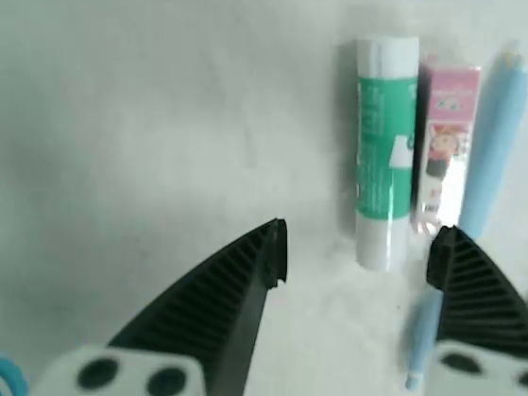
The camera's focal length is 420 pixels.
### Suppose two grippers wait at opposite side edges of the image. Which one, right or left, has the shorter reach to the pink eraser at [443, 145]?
Right

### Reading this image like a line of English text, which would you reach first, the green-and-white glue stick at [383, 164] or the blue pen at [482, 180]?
The green-and-white glue stick

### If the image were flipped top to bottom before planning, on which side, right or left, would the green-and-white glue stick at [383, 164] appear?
Right

